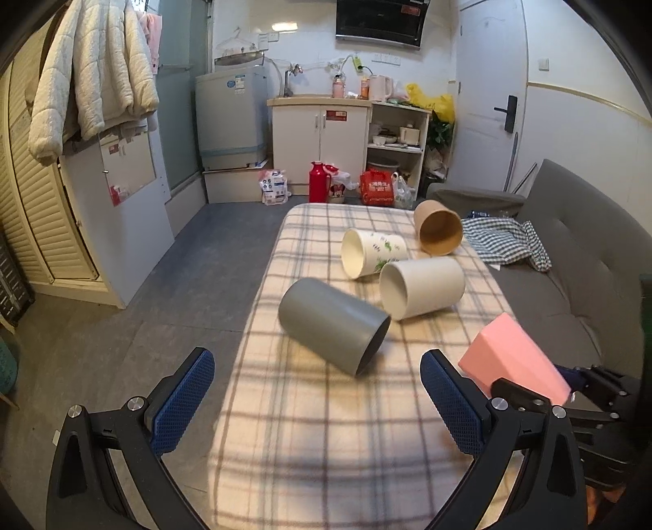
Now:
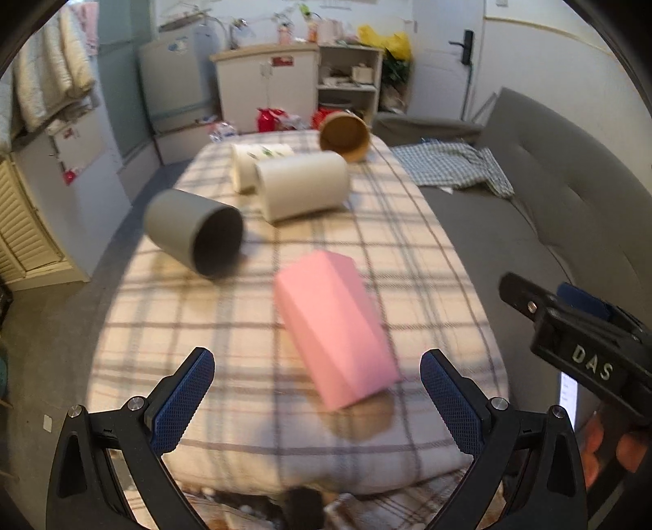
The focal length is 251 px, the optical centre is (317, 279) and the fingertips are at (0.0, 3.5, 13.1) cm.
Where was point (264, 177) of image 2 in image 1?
[406, 283]
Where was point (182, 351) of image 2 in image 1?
[340, 448]
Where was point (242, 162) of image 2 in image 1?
[367, 254]
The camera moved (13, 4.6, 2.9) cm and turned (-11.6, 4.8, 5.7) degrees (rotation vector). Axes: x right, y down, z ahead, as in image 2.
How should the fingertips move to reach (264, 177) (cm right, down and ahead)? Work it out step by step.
Same point in image 1: (406, 283)
Lens distortion: too large to triangulate
Depth: about 23.8 cm
Right of the camera: about -5.4 cm
Down from the camera: about -10.4 cm
From the fingertips = (right, down, depth) - fingertips = (-5.4, -10.4, 23.8) - (0.0, 3.5, 13.1) = (-5.4, -13.9, 10.7) cm
If I closed now, would that point be between the fingertips? no
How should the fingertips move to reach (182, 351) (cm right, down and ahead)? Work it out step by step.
Same point in image 1: (340, 448)
Lens distortion: too large to triangulate
Depth: about 18.6 cm
Right of the camera: about -11.5 cm
Down from the camera: about 6.2 cm
From the fingertips = (right, down, depth) - fingertips = (-11.5, 6.2, 18.6) - (0.0, 3.5, 13.1) = (-11.5, 2.7, 5.5) cm
If I closed now, would that point be between the fingertips? no
